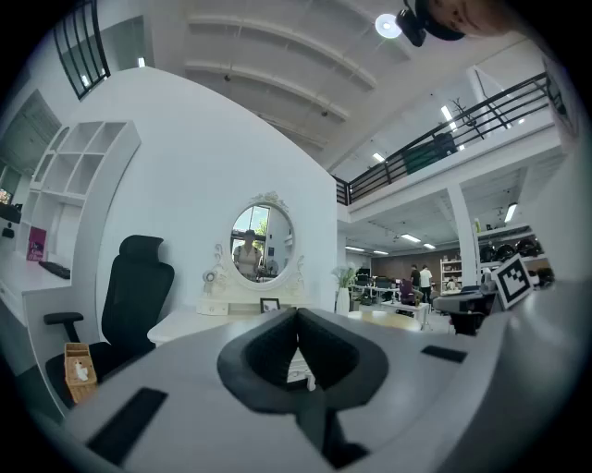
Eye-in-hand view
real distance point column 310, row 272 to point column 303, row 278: 7.5 centimetres
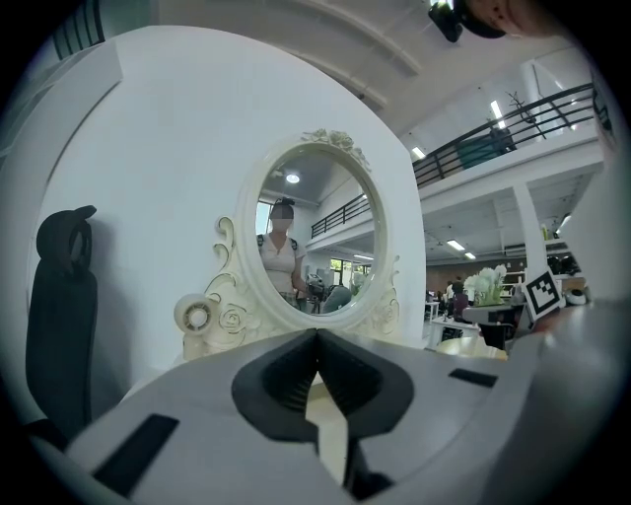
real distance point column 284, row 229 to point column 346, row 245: 22.5 centimetres
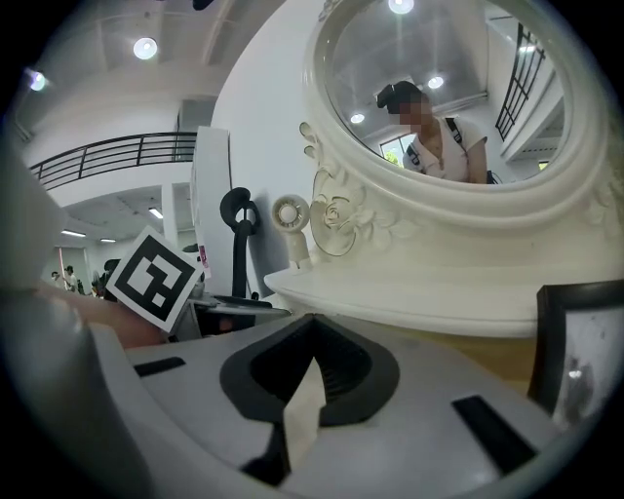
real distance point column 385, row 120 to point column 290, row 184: 30.7 centimetres
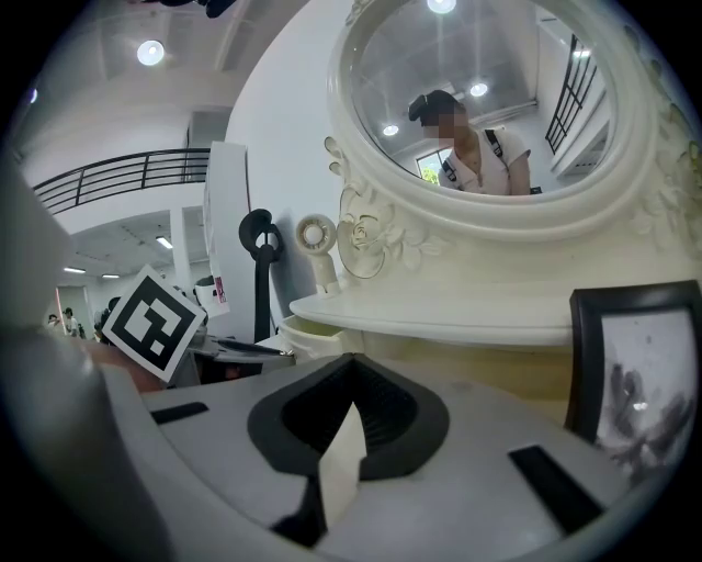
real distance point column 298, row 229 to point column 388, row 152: 20.9 centimetres
